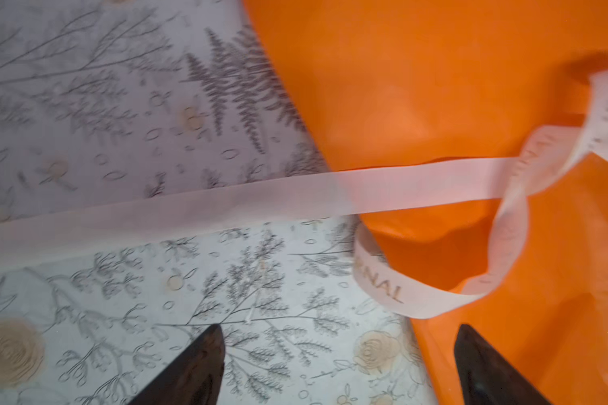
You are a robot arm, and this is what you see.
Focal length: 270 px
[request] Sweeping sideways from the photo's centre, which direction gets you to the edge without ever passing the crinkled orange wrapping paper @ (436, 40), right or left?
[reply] left
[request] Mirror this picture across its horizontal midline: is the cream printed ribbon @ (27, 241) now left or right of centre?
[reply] left
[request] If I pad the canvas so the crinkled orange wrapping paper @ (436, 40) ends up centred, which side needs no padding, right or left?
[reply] left
